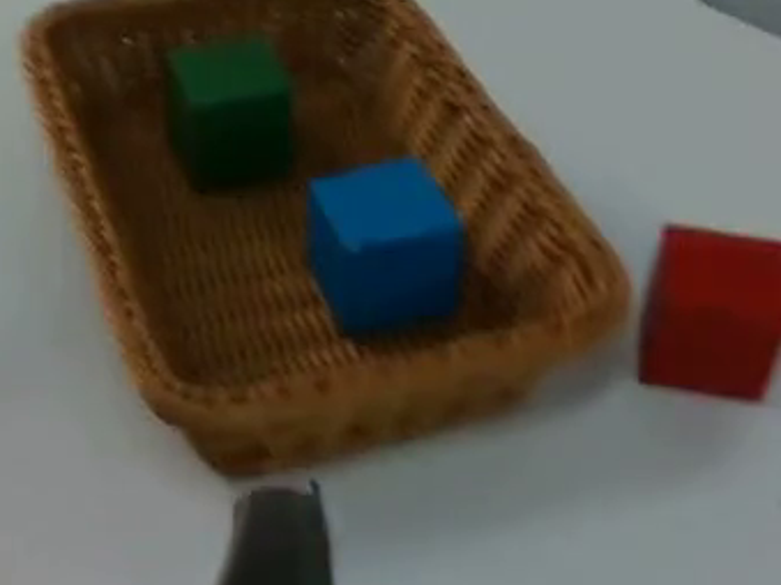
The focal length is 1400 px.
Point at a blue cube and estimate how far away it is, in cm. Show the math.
Pixel: (388, 245)
Endpoints: (367, 166), (405, 323)
Span in the image = √((405 − 367)² + (323 − 166)²) = 162 px
True span ≈ 6.7 cm
Depth = focal length × true span ÷ span in the image = 1400 × 6.7 ÷ 162 = 57.9 cm
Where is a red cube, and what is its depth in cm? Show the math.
Pixel: (715, 323)
Endpoints: (705, 391), (729, 236)
Span in the image = √((729 − 705)² + (391 − 236)²) = 157 px
True span ≈ 6.3 cm
Depth = focal length × true span ÷ span in the image = 1400 × 6.3 ÷ 157 = 56.2 cm
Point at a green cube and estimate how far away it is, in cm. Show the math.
Pixel: (229, 84)
Endpoints: (221, 43), (239, 185)
Span in the image = √((239 − 221)² + (185 − 43)²) = 143 px
True span ≈ 6.8 cm
Depth = focal length × true span ÷ span in the image = 1400 × 6.8 ÷ 143 = 66.6 cm
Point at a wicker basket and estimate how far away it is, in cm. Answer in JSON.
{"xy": [238, 358], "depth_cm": 58.2}
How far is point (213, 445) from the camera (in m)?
0.526
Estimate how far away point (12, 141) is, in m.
0.714
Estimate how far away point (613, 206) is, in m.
0.668
